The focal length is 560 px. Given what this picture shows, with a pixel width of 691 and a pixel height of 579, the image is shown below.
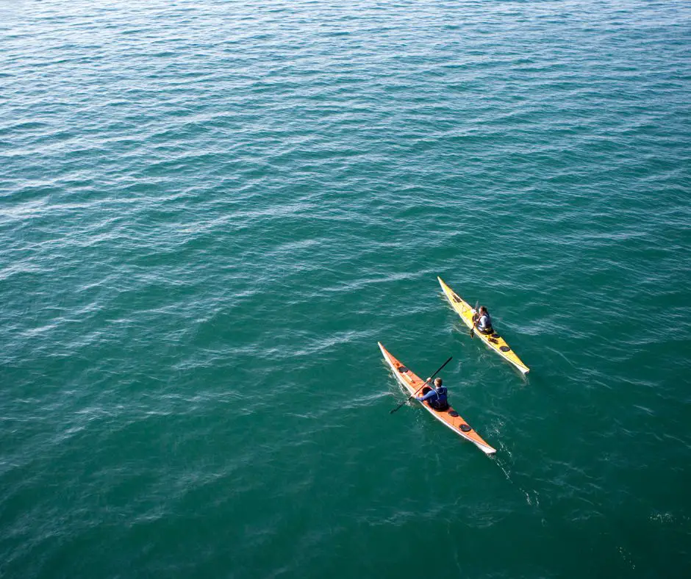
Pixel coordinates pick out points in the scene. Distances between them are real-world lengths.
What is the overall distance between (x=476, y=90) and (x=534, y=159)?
17.8 meters

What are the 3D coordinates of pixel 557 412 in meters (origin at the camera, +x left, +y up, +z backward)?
(-12.75, -7.40, -33.62)

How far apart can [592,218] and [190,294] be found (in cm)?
3543

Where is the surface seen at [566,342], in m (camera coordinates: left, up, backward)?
(-15.18, -3.61, -38.44)

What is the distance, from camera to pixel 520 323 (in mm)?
40062

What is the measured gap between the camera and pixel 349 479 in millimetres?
30047

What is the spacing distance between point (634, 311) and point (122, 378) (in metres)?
35.9

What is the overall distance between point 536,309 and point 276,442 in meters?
21.5

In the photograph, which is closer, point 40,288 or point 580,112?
point 40,288

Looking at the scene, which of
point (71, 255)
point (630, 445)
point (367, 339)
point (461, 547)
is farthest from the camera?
point (71, 255)

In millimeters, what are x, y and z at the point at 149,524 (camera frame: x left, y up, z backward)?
(9744, -11719, -27812)

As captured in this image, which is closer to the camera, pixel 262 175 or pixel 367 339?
pixel 367 339

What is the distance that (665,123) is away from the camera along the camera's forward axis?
64.0 metres

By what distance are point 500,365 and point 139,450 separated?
2277cm

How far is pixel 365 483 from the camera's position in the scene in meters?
29.9

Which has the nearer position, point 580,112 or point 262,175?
point 262,175

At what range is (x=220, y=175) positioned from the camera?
55.5 meters

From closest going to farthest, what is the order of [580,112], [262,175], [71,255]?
[71,255] < [262,175] < [580,112]

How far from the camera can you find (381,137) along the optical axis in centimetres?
6169

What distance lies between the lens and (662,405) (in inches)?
1337

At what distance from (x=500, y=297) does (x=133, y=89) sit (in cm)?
5533

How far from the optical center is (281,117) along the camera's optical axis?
214ft

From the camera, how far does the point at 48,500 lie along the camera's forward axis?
28953 mm
